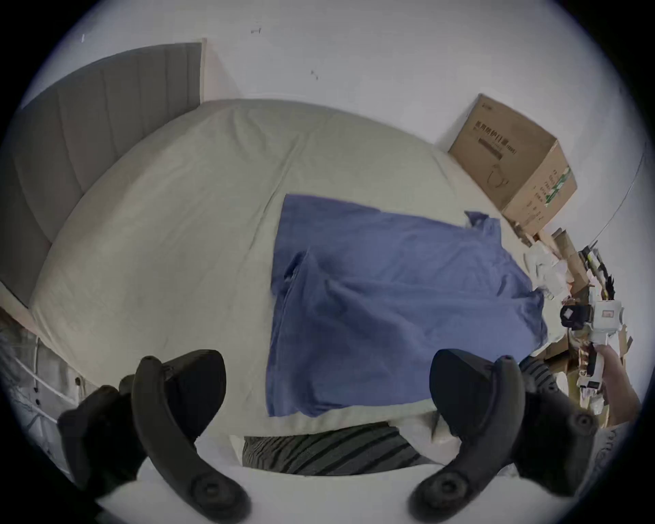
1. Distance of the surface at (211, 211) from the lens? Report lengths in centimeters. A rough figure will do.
25cm
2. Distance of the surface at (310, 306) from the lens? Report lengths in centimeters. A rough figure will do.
20cm
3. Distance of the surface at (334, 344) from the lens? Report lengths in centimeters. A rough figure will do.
19cm
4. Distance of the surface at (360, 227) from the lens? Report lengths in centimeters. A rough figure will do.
30cm
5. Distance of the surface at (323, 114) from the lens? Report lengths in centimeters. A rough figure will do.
68cm
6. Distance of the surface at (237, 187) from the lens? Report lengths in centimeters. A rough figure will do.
29cm
